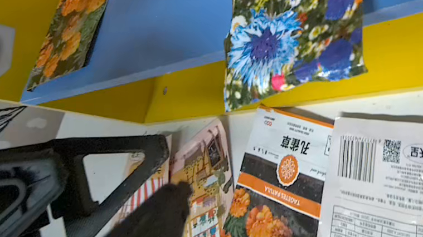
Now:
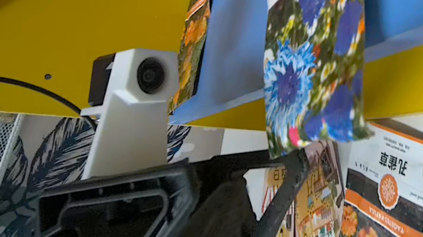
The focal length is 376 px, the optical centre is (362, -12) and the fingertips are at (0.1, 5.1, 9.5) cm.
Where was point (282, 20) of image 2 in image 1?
out of view
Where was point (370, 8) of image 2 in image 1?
out of view
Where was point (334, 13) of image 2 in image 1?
out of view
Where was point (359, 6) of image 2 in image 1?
out of view
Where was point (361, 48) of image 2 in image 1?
[359, 13]
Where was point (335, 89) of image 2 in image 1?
[331, 42]
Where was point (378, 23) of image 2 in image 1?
out of view
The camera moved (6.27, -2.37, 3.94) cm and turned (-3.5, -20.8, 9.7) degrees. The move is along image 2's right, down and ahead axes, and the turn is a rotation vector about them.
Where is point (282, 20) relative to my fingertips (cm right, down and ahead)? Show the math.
Match in image 1: out of view, so can't triangulate
Estimated depth ≈ 19.7 cm
Right of the camera = (x - centre x) × depth / focal length = (282 - 362) × 19.7 / 376 = -4.2 cm
Down from the camera = (y - centre y) × depth / focal length = (20 - (-12)) × 19.7 / 376 = 1.7 cm
Offset = (right, down, depth) - fingertips = (-4.2, 1.7, 19.7) - (0.1, 5.1, 9.5) = (-4.3, -3.4, 10.2) cm
Between the fingers? no
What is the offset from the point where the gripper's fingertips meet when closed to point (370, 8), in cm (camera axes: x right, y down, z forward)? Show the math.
Match in image 1: out of view, so can't triangulate
Estimated depth ≈ 14.0 cm
Right of the camera = (x - centre x) × depth / focal length = (370 - 362) × 14.0 / 376 = 0.3 cm
Down from the camera = (y - centre y) × depth / focal length = (8 - (-12)) × 14.0 / 376 = 0.7 cm
Offset = (right, down, depth) - fingertips = (0.3, 0.7, 14.0) - (0.1, 5.1, 9.5) = (0.2, -4.4, 4.5) cm
Between the fingers? no
